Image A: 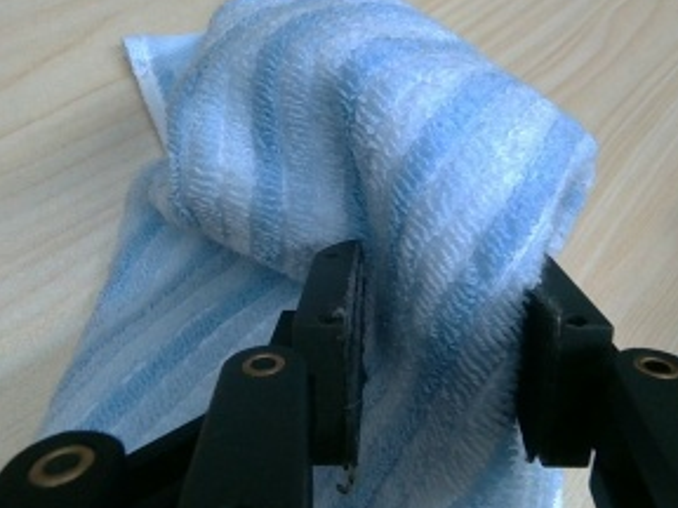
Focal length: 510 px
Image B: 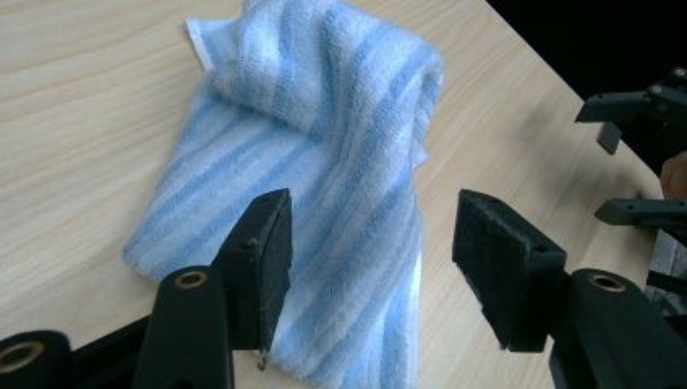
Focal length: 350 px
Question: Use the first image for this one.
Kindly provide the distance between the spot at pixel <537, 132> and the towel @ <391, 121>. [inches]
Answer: Approximately 1.1 in.

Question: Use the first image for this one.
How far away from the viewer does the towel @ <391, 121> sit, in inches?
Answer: Approximately 3.5 in.

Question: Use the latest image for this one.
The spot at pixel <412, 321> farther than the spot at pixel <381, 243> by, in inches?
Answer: Approximately 1.4 in.

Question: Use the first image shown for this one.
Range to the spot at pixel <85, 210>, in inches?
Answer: Approximately 6.3 in.

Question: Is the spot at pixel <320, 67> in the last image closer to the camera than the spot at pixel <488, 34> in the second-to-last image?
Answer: Yes.

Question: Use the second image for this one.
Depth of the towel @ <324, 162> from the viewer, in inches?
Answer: Approximately 6.2 in.

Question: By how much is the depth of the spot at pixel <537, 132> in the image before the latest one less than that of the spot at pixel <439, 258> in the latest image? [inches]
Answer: 5.0 in.

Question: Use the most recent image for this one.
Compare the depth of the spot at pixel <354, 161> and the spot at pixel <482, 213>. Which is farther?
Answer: The spot at pixel <354, 161>.

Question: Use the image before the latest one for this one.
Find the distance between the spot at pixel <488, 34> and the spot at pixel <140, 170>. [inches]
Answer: Approximately 6.8 in.

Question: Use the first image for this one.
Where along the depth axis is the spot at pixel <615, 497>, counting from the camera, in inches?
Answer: Approximately 2.5 in.

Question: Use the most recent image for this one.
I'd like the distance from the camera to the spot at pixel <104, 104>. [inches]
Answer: Approximately 7.0 in.

